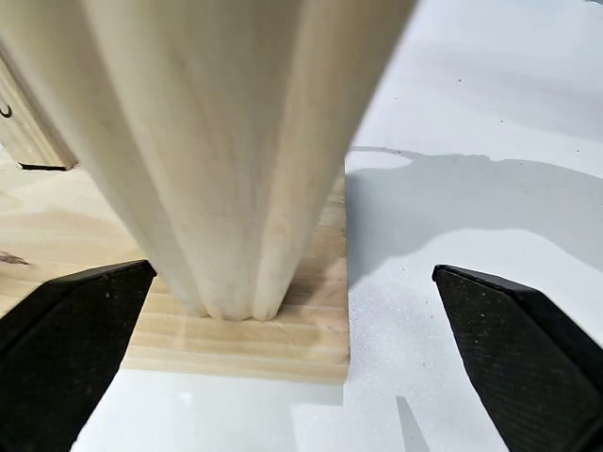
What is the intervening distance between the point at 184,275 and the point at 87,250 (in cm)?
6.5

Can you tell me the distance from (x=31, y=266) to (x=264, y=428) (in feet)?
0.398

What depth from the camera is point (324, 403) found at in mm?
123

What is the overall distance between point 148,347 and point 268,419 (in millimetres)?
57

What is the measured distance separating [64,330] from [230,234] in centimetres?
4.2

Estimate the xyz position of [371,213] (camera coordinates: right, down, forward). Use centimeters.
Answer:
(4.7, -2.3, 19.2)

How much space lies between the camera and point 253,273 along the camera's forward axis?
0.077 metres

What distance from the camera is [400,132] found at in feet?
0.815

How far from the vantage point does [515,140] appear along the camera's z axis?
0.243 m

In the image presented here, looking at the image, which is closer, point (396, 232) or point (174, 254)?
point (174, 254)

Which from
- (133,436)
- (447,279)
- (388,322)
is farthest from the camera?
(388,322)

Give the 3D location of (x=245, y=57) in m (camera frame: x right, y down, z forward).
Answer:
(-0.007, -0.025, 0.038)

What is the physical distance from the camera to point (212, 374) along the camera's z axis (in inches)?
4.69

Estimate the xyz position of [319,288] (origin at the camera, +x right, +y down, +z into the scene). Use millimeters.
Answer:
(8, 18, 123)

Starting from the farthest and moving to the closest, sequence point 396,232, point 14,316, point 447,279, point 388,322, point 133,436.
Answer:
point 396,232, point 388,322, point 133,436, point 447,279, point 14,316

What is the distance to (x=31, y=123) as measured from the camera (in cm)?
16.6

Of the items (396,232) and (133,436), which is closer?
(133,436)

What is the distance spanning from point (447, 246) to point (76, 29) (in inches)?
7.31

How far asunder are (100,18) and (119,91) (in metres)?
0.013

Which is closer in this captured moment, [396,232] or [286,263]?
[286,263]

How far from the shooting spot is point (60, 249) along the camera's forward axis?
12.2 cm

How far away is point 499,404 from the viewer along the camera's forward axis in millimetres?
68

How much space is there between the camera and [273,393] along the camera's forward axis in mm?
125
